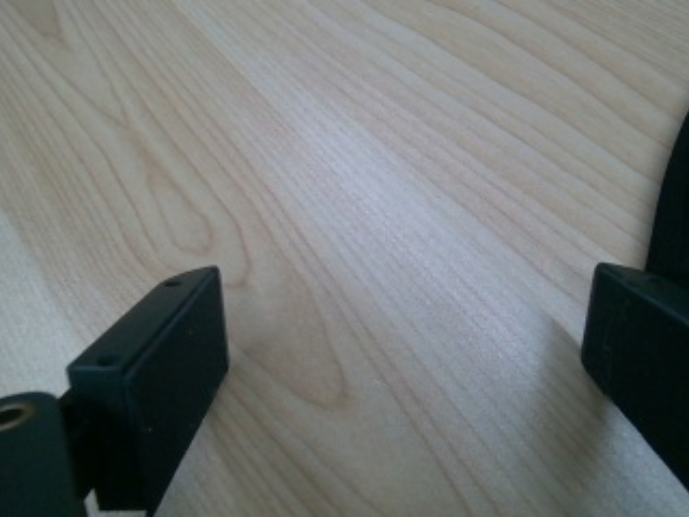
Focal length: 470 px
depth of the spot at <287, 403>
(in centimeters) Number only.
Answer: 9.8
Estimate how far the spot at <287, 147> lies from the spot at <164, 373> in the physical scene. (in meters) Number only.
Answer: 0.082
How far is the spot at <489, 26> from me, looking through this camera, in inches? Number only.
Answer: 6.1
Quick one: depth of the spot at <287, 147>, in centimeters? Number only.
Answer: 13.3
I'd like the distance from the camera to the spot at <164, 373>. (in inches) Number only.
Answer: 2.6
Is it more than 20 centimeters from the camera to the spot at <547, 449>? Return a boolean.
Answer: false
